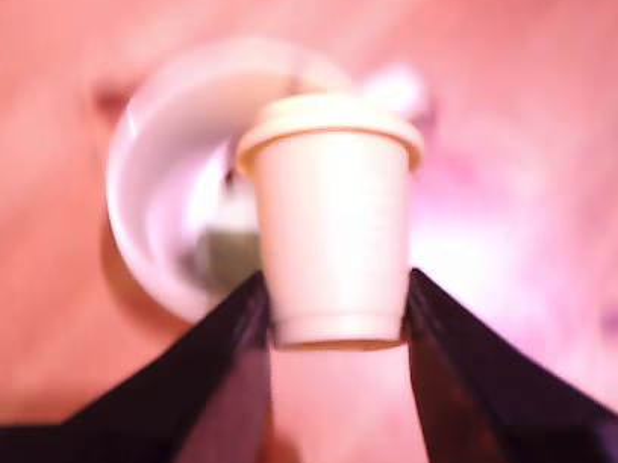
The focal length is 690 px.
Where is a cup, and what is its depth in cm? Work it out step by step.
Position in the image: (327, 161)
Edges: (330, 94), (330, 341)
Apparent size = 341 − 94 = 247 px
Actual size ≈ 4.1 cm
Depth = focal length × actual size ÷ apparent size = 690 × 4.1 ÷ 247 = 11.5 cm
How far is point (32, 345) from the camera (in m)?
0.26
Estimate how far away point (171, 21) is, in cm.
28.8
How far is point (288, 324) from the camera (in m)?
0.12
